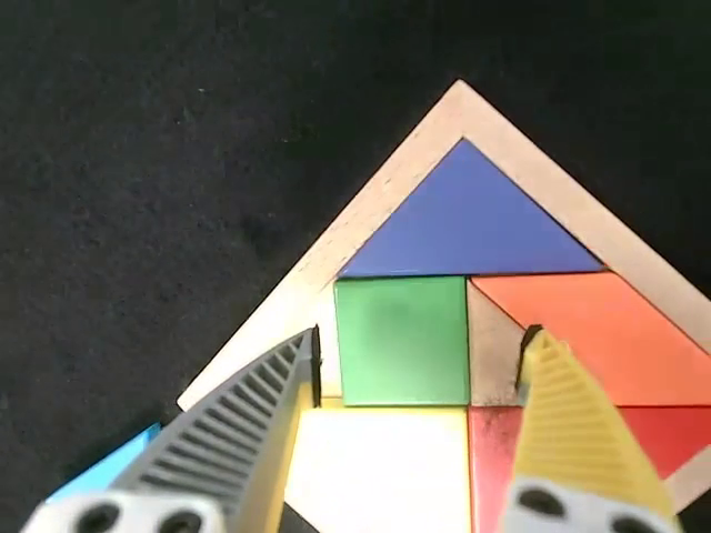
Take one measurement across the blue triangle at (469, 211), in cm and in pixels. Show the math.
Actual span ≈ 3.5 cm
Endpoints: (468, 141), (471, 274)
Span in pixels = √((471 - 468)² + (274 - 141)²) = 133 px
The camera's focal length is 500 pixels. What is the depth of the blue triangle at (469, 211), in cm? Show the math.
Depth = focal length · actual span / span in pixels = 500 · 3.5 / 133 = 13.2 cm
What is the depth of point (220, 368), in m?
0.156
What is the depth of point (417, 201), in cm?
13.7
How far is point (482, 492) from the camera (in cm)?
14.9
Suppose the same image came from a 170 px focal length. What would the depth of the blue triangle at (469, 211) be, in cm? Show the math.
Depth = focal length · actual span / span in pixels = 170 · 3.5 / 133 = 4.5 cm
